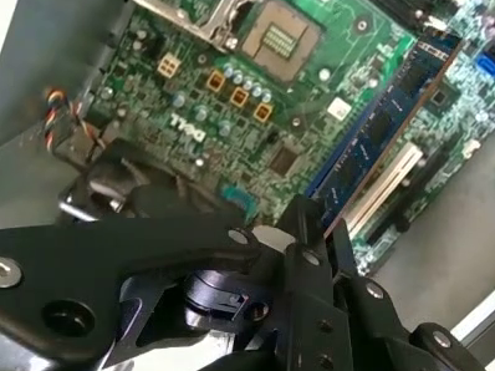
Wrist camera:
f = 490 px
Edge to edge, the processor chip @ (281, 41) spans 4.0 cm.
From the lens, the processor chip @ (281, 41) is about 31.8 cm away.
